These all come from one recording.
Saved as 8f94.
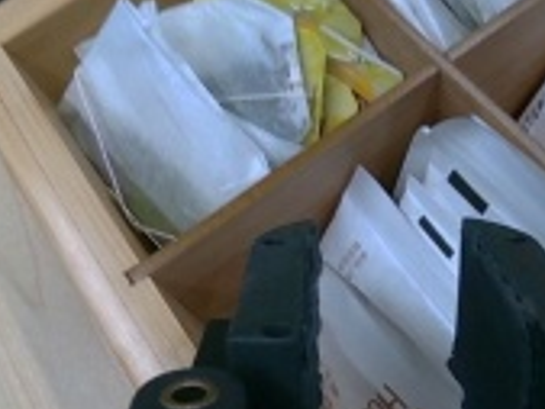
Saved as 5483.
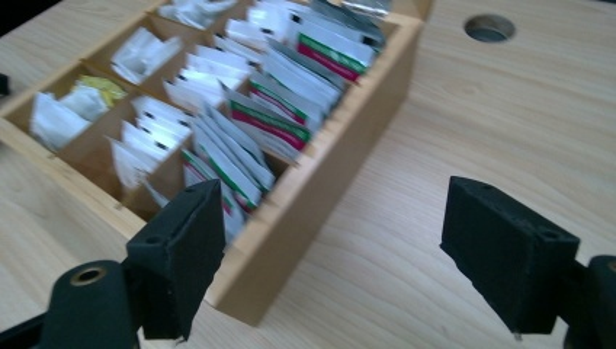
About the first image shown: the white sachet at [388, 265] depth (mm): 135
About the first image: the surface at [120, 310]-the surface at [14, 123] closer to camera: surface at [120, 310]
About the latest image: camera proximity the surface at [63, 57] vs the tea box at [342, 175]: tea box at [342, 175]
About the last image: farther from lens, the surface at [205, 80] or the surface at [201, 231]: surface at [205, 80]
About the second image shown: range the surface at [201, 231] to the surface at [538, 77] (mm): 326
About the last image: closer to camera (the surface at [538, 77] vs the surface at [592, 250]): surface at [592, 250]
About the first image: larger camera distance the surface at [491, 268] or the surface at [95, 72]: surface at [95, 72]
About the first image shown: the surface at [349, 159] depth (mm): 136
